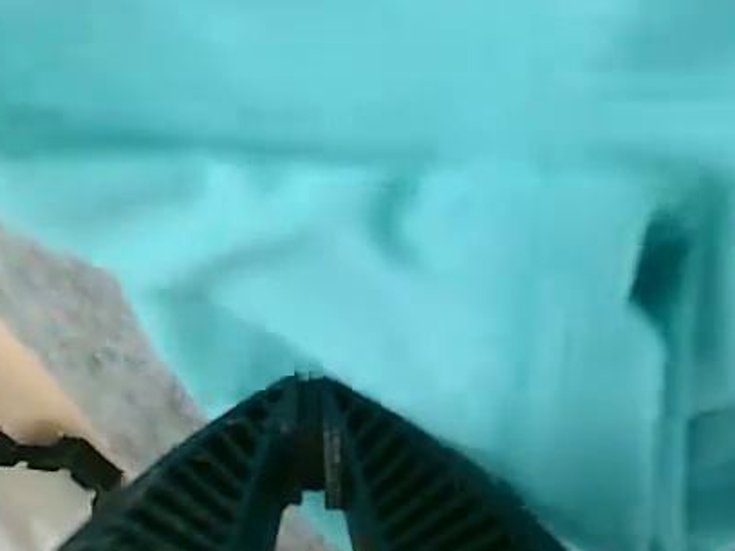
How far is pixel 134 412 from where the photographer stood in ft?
0.578

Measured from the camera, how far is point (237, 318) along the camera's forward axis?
0.447 ft

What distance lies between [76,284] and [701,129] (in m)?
0.113

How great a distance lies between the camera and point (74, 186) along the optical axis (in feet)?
0.439

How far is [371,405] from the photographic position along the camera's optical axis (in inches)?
4.78

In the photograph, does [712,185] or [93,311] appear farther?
[93,311]

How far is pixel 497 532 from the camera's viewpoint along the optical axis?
0.095 meters

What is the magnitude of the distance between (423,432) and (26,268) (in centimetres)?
9.0

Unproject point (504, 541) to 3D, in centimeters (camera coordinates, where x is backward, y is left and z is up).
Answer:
(-9.4, -1.6, -3.1)

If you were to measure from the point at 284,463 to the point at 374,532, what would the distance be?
0.080ft

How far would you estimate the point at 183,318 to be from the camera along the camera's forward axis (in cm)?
14.0

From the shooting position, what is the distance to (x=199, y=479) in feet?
0.341

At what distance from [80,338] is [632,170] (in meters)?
0.116

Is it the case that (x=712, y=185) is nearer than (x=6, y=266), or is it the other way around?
(x=712, y=185)

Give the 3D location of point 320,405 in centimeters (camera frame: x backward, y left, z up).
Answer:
(-12.4, 0.7, -2.0)

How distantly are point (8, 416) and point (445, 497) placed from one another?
13.9 centimetres

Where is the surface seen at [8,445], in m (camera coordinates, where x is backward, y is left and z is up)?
(-0.206, 0.090, -0.043)

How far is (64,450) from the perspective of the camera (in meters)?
0.195

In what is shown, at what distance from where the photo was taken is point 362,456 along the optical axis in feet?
0.368
